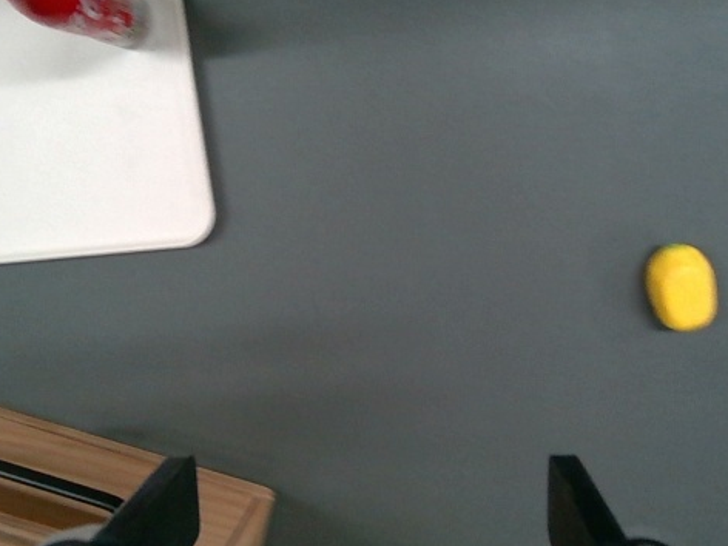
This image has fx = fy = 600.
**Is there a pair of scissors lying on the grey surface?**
No, there isn't

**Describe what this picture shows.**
A grey surface seen from above holds a white board with a red can-like item at the top left, a small yellow object on the right and a wooden item at the bottom left, with dark gripper fingers at the bottom edge.

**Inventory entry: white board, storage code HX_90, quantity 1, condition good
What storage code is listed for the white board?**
HX_90

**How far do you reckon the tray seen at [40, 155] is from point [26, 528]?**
13.1 inches

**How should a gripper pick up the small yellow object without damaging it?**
Grip its sides gently

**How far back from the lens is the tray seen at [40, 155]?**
23.0 inches

